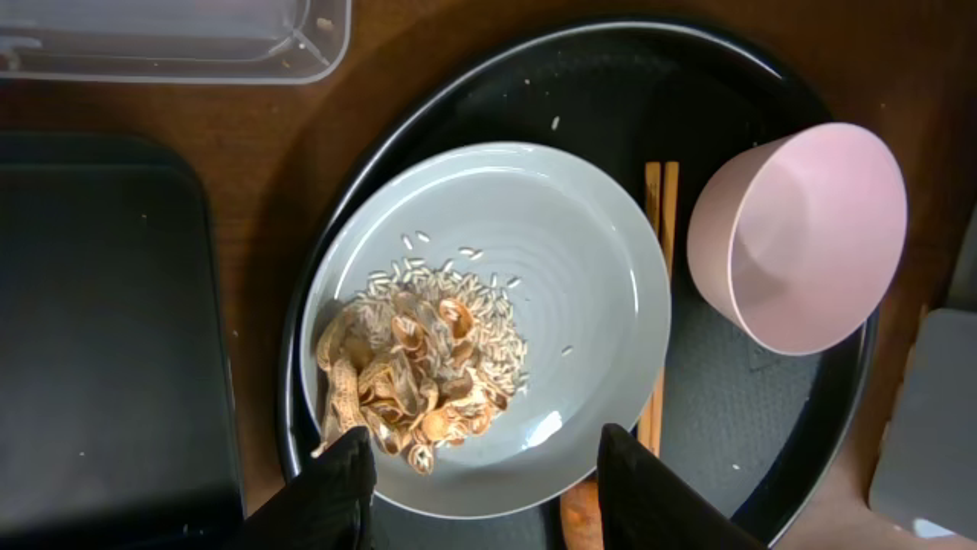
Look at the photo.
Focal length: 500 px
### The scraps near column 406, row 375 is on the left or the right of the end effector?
That's left.

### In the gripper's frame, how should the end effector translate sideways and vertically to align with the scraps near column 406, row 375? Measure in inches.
Move 1.4 inches left and 2.5 inches down.

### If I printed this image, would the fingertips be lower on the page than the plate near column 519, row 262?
Yes.

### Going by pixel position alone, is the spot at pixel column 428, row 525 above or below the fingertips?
The spot at pixel column 428, row 525 appears below the fingertips in the photo.

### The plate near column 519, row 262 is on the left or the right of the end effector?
That's right.

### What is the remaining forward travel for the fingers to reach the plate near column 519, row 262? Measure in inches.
Around 6.2 inches forward.

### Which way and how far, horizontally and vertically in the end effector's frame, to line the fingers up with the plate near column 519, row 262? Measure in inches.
It's 0.6 inches right and 1.2 inches down.

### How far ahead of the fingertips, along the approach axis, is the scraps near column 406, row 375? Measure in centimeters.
That'd be 10.9 centimeters.

